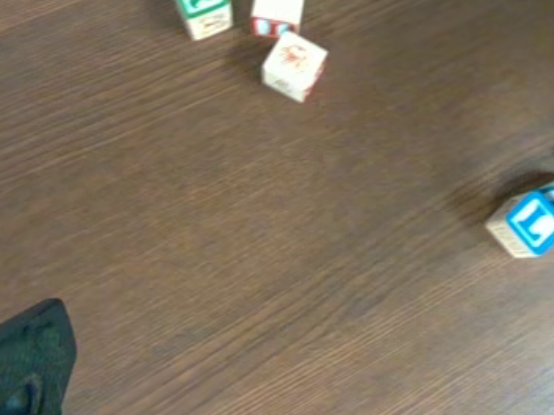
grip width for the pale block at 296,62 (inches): 1.3
